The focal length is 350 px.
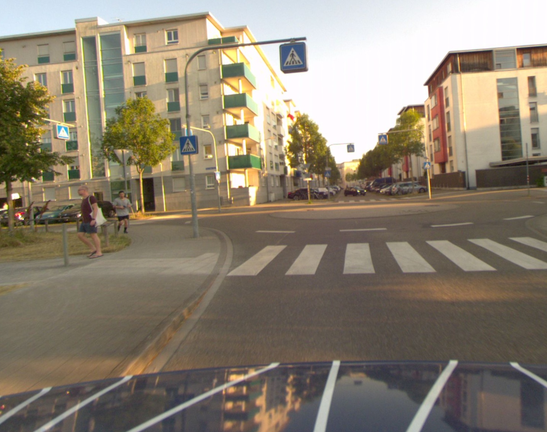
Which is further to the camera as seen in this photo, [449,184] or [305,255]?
[449,184]

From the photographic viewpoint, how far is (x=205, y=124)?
35086mm

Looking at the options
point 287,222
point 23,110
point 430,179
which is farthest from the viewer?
point 430,179

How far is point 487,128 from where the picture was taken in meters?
32.7

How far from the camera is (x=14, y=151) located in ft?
40.7

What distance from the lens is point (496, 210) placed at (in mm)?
15202

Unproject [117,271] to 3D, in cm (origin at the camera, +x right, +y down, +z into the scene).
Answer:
(-315, 113, 814)

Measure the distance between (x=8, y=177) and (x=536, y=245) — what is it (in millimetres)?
15736

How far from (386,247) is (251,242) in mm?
4120

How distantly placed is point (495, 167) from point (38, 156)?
3714 centimetres

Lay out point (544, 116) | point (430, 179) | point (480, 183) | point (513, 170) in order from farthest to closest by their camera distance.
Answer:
point (430, 179)
point (544, 116)
point (480, 183)
point (513, 170)

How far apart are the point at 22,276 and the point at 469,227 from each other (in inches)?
473

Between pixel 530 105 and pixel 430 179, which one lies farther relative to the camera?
pixel 430 179

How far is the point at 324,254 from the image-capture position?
8241 millimetres

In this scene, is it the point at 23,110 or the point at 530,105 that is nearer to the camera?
the point at 23,110

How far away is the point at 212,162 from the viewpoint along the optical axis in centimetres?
3384

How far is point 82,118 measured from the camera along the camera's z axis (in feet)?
122

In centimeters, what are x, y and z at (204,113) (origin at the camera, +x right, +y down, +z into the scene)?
(-610, -965, 3359)

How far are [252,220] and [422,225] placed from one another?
9.19 m

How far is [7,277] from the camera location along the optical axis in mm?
8864

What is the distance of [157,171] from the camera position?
3544 centimetres

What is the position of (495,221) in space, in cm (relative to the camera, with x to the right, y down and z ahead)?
(831, 25, 1168)

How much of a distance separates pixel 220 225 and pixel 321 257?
9767mm
